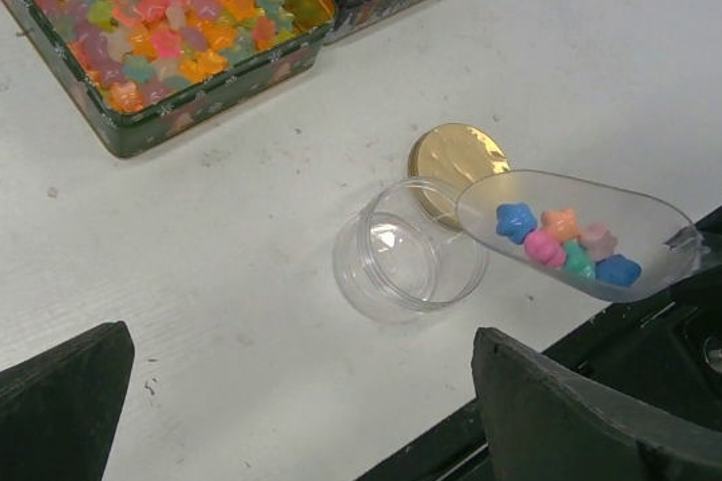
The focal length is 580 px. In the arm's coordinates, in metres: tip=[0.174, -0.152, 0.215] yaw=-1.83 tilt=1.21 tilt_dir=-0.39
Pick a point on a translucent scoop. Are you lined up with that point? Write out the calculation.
Translucent scoop: pixel (651, 227)
Going straight down, the gripper lands at: (193, 399)
Gap right in the image ≈ 0.203 m
Gap up in the image ≈ 0.082 m
Image right, in the arm's axes = (cos(yaw), sin(yaw)) = (cos(-1.83), sin(-1.83)) = (-0.256, -0.967)
Image up, in the arm's axes = (-sin(yaw), cos(yaw)) = (0.967, -0.256)
Move = gap right × image right + gap up × image up = 0.203 × (-0.256, -0.967) + 0.082 × (0.967, -0.256) = (0.027, -0.217) m
Target = tip + move = (0.174, -0.152) + (0.027, -0.217) = (0.201, -0.369) m
Length of the move = √(0.027² + (-0.217)²) = 0.219 m
Lined up (within 0.02 m)? 0.219 ≥ 0.02, so no
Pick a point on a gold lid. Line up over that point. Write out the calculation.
Gold lid: pixel (455, 154)
Going straight down, the gripper lands at: (193, 399)
Gap right in the image ≈ 0.177 m
Gap up in the image ≈ 0.187 m
Image right, in the arm's axes = (cos(yaw), sin(yaw)) = (cos(-1.83), sin(-1.83)) = (-0.256, -0.967)
Image up, in the arm's axes = (-sin(yaw), cos(yaw)) = (0.967, -0.256)
Move = gap right × image right + gap up × image up = 0.177 × (-0.256, -0.967) + 0.187 × (0.967, -0.256) = (0.136, -0.219) m
Target = tip + move = (0.174, -0.152) + (0.136, -0.219) = (0.310, -0.371) m
Length of the move = √(0.136² + (-0.219)²) = 0.258 m
Lined up already (within 0.02 m)? 0.258 ≥ 0.02, so no
